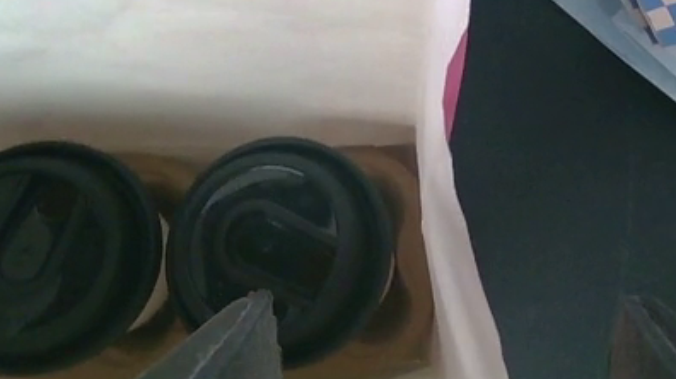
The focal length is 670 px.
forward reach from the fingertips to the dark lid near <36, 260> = 12.1 centimetres
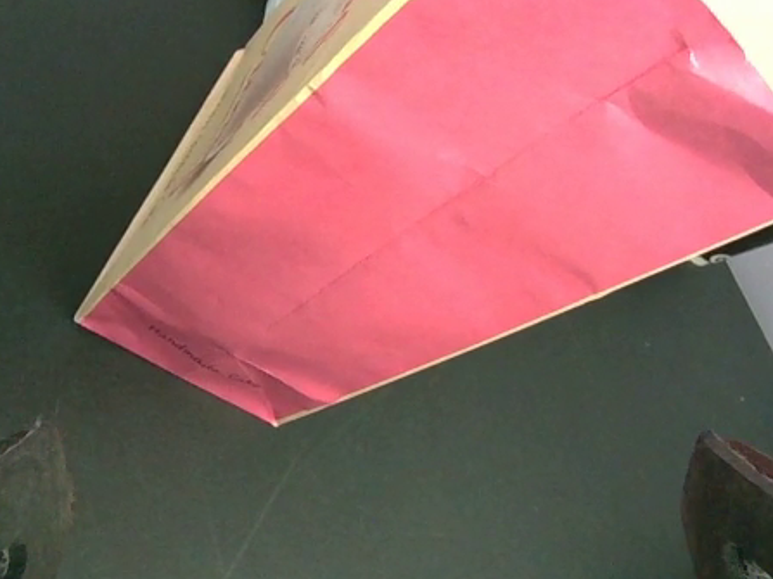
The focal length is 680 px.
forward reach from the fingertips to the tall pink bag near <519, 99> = 8.7 centimetres
